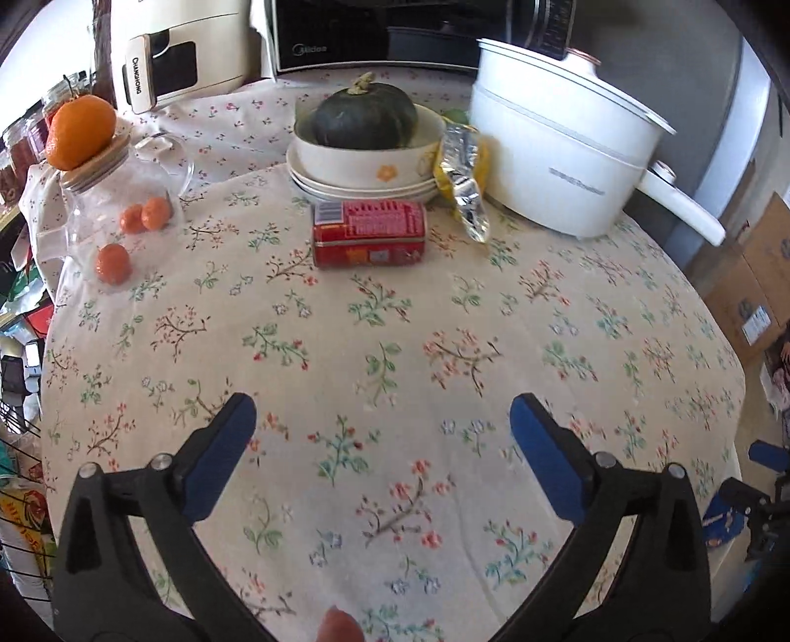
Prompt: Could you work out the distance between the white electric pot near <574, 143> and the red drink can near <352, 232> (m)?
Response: 0.209 metres

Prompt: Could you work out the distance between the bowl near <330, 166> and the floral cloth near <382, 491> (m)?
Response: 0.239 metres

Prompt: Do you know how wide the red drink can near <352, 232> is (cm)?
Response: 4.8 centimetres

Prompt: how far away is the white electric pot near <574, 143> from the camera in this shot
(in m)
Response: 0.195 metres

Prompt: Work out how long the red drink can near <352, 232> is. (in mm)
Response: 81 millimetres

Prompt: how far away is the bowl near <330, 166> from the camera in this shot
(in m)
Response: 0.230 metres

